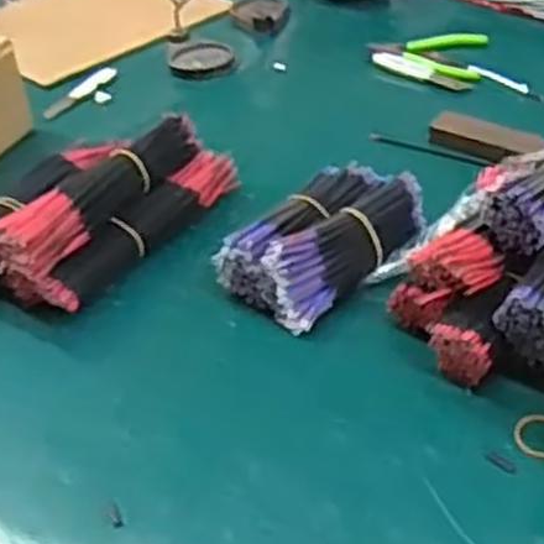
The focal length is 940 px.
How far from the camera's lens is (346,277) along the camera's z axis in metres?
0.664

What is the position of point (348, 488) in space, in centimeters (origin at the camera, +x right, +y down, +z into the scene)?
(4.5, 12.7, 54.5)

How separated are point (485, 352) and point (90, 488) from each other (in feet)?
0.819

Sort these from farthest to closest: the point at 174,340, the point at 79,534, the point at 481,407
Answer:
1. the point at 174,340
2. the point at 481,407
3. the point at 79,534

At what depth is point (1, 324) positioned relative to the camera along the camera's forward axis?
27.25 inches

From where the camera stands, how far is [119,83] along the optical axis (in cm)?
98.1

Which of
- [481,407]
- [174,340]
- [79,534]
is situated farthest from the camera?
[174,340]

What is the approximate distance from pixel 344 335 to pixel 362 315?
0.023 m

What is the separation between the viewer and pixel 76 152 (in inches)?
31.45

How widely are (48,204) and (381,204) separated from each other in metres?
0.235

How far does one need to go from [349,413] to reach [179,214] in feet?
0.784

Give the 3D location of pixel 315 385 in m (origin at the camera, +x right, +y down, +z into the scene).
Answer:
(0.029, 0.074, 0.614)

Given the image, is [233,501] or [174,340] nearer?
[233,501]

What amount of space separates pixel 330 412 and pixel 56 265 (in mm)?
217

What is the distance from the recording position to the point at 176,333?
66.0cm

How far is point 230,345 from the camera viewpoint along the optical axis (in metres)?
0.647

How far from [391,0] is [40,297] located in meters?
0.641

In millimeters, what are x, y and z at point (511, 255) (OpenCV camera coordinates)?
(162, -11, 619)

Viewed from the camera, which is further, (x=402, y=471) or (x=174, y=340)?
(x=174, y=340)

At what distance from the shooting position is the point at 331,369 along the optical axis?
2.053ft

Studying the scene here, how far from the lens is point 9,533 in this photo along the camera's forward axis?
541mm

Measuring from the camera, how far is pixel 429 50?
98.6 cm
